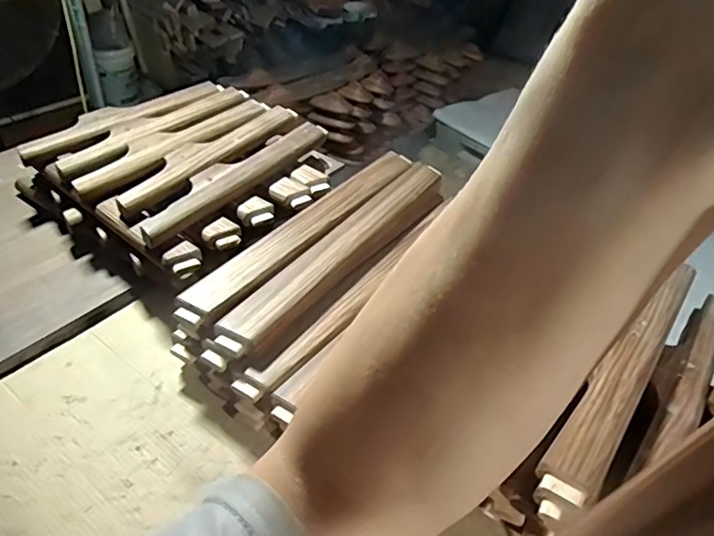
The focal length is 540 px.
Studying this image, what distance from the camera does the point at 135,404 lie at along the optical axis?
0.946m

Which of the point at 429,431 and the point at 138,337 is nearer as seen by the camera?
the point at 429,431

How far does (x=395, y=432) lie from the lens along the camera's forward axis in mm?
194

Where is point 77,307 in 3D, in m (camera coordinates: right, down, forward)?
(-0.570, 0.081, 1.100)

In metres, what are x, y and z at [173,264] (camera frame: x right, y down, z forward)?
(-0.353, -0.006, 1.038)

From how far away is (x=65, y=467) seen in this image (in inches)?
33.34

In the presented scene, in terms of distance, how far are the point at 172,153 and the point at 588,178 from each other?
1.242m

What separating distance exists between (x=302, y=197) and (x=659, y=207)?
1125 mm

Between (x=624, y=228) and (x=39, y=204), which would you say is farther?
(x=39, y=204)

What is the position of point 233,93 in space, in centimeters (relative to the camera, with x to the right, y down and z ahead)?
(-35.2, -49.7, 153.1)

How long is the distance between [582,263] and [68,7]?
166.4 cm

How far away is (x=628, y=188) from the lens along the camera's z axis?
0.131 meters

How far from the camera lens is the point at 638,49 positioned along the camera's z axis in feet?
0.385

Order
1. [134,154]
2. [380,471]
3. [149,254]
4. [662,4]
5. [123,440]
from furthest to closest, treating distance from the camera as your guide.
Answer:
[134,154]
[149,254]
[123,440]
[380,471]
[662,4]

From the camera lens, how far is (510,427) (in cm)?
18.2

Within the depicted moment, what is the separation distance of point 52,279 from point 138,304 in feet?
0.699

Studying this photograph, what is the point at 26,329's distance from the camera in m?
1.043

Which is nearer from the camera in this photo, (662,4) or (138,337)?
(662,4)

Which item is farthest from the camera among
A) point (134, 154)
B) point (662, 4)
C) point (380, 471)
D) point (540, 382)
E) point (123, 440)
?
point (134, 154)

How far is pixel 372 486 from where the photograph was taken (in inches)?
8.26

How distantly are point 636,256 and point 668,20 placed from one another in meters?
0.058

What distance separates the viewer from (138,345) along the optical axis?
3.437 feet

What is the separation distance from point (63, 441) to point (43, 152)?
708 millimetres
